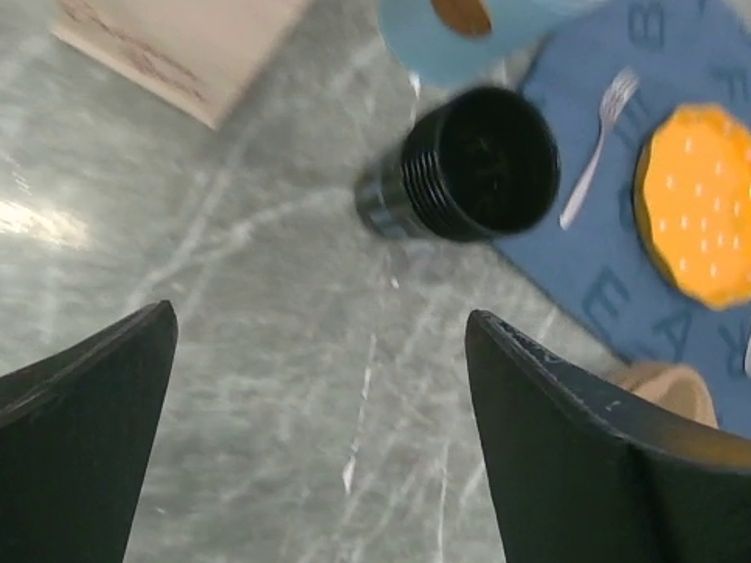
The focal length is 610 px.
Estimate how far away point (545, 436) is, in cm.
9.3
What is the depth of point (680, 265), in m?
0.564
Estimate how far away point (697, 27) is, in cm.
63.1
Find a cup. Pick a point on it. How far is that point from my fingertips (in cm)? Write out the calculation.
Where the fingertips would meet: at (318, 321), depth ≈ 14.9 cm
Cup: at (474, 174), depth ≈ 40.6 cm
Ahead = object depth - fingertip depth = 40.6 - 14.9 = 25.7 cm
Right of the fingertips ≈ 9.4 cm
Down from the fingertips ≈ -6.7 cm
Distance = sqrt(ahead^2 + right^2 + down^2) = sqrt(25.7^2 + 9.4^2 + (-6.7)^2) = 28.2 cm
